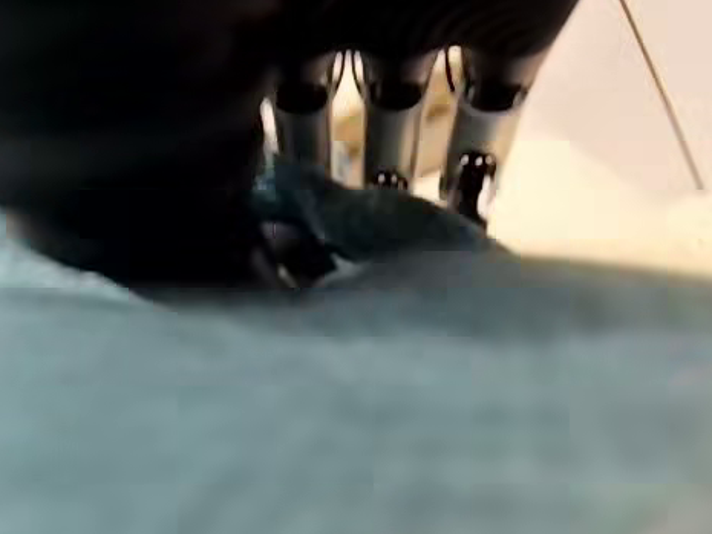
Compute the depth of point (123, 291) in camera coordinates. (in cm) 8.0 centimeters.
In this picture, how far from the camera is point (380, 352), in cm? 7.5 centimeters.
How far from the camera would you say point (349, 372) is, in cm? 7.1 centimeters.
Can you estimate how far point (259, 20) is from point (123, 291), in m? 0.049 meters.
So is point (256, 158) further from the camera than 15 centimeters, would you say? Nope.
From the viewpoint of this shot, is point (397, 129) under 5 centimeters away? Nope.
